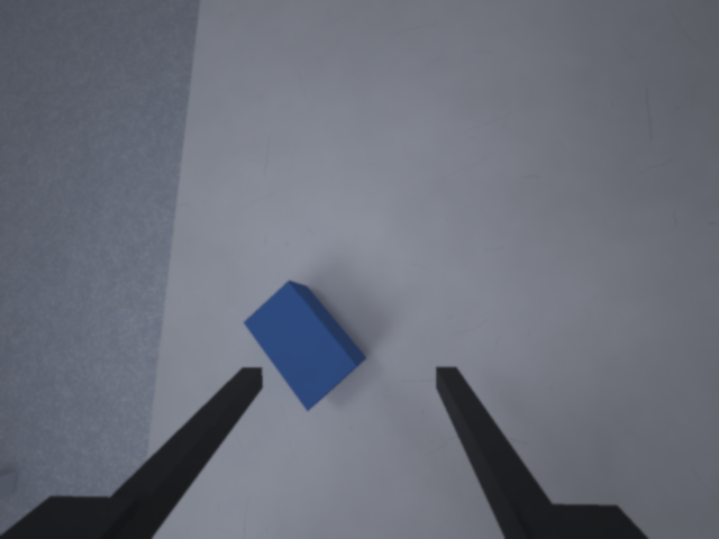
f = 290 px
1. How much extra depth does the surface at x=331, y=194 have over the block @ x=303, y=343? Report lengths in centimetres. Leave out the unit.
5.8
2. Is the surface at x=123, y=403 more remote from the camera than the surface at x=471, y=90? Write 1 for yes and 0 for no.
1
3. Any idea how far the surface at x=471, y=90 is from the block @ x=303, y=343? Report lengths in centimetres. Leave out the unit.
25.5
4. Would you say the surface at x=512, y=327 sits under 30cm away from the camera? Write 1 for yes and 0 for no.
1
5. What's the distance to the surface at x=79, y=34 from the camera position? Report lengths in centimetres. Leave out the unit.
164.2
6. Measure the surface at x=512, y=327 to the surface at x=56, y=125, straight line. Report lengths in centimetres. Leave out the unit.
235.4
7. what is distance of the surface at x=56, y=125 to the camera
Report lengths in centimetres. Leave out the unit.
154.9
